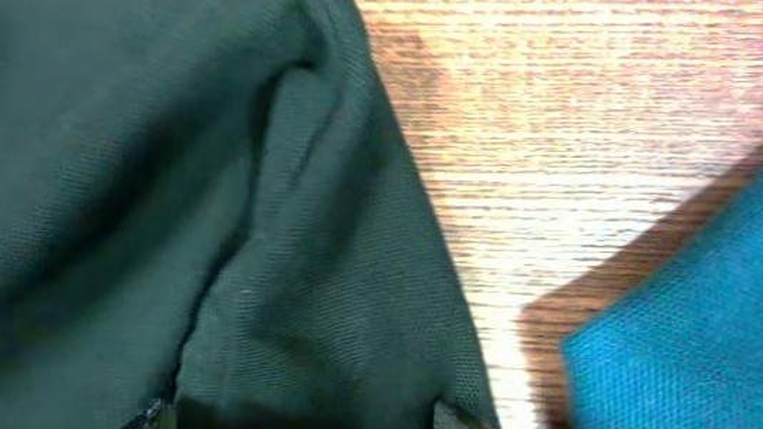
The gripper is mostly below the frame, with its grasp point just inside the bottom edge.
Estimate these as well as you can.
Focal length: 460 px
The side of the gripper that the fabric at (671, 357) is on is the right.
